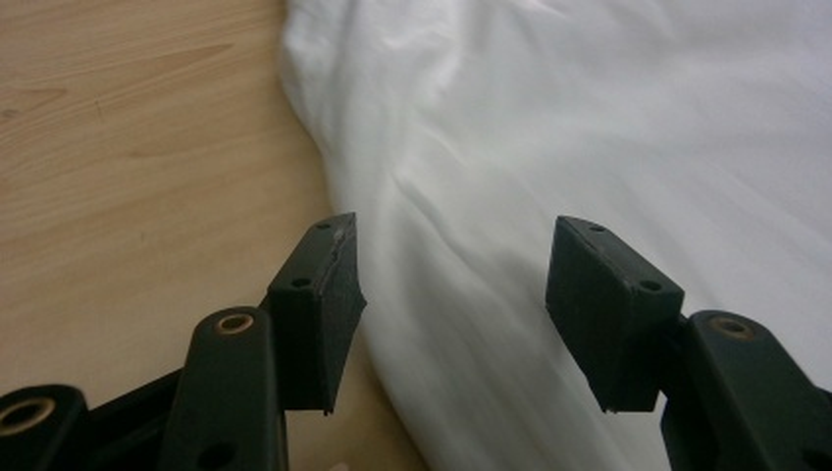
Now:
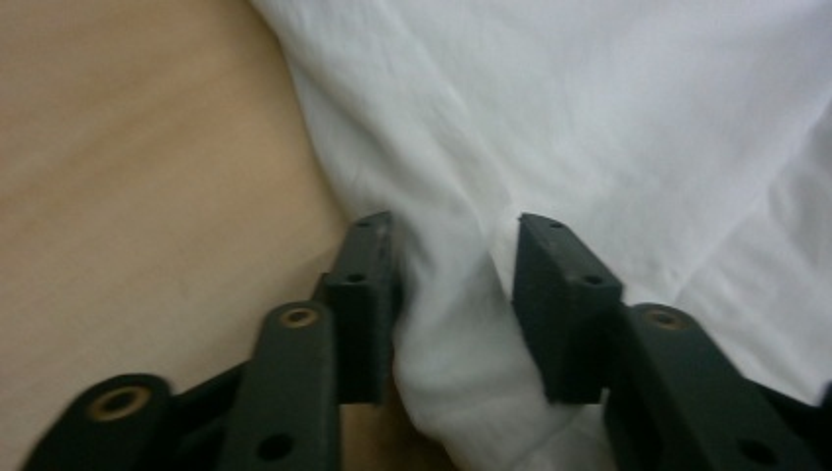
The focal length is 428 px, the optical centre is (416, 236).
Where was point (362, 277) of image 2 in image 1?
on the gripper
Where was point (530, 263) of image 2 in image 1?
on the gripper
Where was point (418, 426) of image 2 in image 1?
moved
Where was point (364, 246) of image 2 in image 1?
on the gripper
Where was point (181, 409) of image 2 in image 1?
on the gripper
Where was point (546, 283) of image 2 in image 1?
on the gripper
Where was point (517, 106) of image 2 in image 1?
[799, 307]
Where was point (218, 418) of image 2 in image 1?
on the gripper
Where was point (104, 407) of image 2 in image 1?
on the gripper
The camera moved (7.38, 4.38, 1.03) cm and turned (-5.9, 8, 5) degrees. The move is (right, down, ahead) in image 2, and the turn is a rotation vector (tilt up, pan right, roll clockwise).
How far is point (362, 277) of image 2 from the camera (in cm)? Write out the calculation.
In image 1: it moves with the camera, so can't triangulate
Depth by eye: about 7.7 cm
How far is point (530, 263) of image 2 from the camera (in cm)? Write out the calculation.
In image 1: it moves with the camera, so can't triangulate
Depth by eye: about 9.2 cm
